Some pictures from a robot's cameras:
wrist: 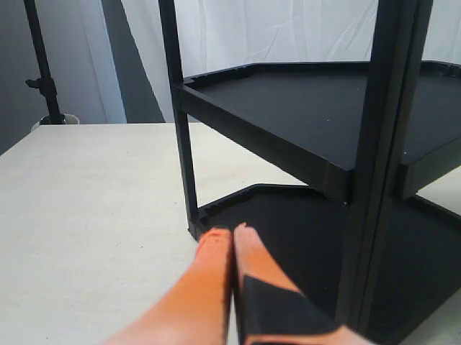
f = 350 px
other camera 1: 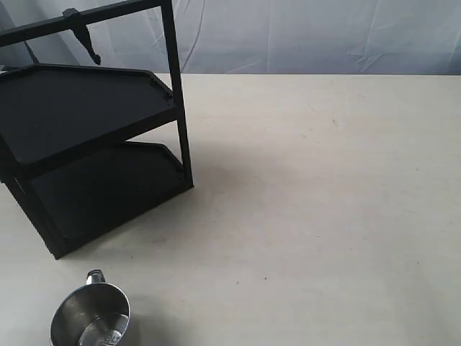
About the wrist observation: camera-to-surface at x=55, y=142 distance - 28 inches
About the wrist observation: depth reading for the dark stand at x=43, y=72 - 33 inches
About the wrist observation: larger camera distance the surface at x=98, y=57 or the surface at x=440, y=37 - The surface at x=98, y=57
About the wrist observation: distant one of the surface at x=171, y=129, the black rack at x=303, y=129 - The surface at x=171, y=129
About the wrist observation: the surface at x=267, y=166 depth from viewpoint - 23 inches
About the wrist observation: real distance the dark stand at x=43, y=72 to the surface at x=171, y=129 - 14 inches
